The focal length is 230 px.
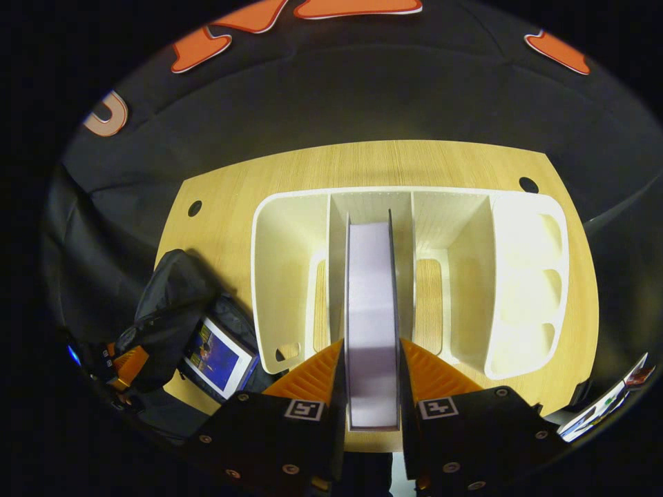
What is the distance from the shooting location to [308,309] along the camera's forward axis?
1.174 ft

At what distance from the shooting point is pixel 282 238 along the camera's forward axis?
0.948 feet

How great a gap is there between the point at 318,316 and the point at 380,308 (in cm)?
23.6

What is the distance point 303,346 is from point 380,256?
0.270 meters

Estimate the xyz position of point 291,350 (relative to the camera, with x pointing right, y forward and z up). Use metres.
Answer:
(-0.075, 0.341, -0.195)

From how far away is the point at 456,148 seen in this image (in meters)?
0.396

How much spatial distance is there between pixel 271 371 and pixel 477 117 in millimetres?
605

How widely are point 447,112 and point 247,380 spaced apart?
26.58 inches

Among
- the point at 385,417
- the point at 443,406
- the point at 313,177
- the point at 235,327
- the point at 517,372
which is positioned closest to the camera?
the point at 443,406

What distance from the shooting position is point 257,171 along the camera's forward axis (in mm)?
519

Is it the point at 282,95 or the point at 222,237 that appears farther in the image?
the point at 222,237

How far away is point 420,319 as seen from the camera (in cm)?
30.4

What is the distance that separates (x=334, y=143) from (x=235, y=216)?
30.1 cm

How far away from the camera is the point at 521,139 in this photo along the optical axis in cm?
31.3

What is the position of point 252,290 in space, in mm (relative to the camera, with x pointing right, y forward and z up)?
(-88, 230, -51)

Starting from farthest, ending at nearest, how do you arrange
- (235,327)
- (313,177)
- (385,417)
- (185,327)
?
(313,177), (235,327), (185,327), (385,417)

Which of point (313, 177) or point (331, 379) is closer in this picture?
point (331, 379)

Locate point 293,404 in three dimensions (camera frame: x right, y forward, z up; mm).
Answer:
(-18, 66, -69)

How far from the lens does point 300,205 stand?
23.7 cm

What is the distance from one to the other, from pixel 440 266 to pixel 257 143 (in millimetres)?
506

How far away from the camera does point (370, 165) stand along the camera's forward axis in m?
0.431

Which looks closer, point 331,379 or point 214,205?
point 331,379

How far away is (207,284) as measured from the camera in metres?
0.392
